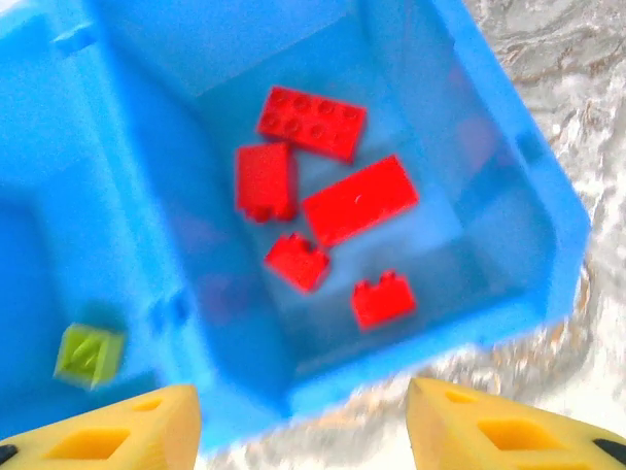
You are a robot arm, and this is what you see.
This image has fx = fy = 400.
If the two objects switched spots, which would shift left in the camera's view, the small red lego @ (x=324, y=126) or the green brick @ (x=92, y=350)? the small red lego
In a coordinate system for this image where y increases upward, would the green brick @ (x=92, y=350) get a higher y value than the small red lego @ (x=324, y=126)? no
